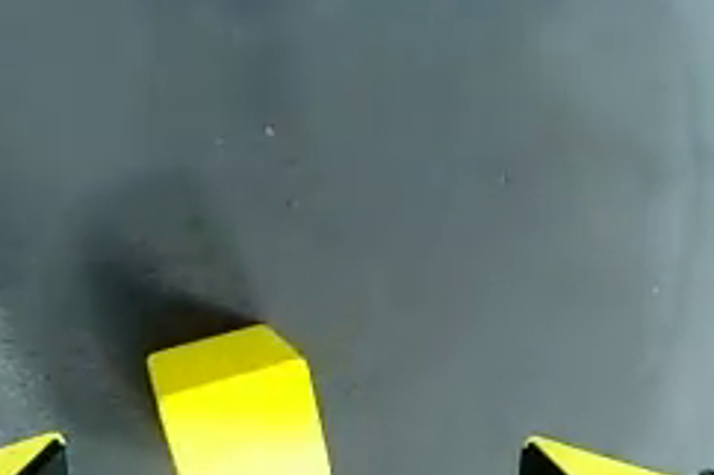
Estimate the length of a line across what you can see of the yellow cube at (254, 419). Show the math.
Physical span ≈ 2.9 cm
Edge pixels: (169, 442), (315, 404)
Apparent span = sqrt((315 - 169)^2 + (442 - 404)^2) = 151 px
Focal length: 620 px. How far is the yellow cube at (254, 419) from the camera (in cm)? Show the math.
Depth = focal length * physical span / apparent span = 620 * 2.9 / 151 = 11.9 cm
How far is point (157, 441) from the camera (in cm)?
14.1
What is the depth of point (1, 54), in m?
0.13
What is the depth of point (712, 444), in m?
0.21
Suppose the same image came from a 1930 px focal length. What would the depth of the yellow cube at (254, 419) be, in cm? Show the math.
Depth = focal length * physical span / apparent span = 1930 * 2.9 / 151 = 37.1 cm
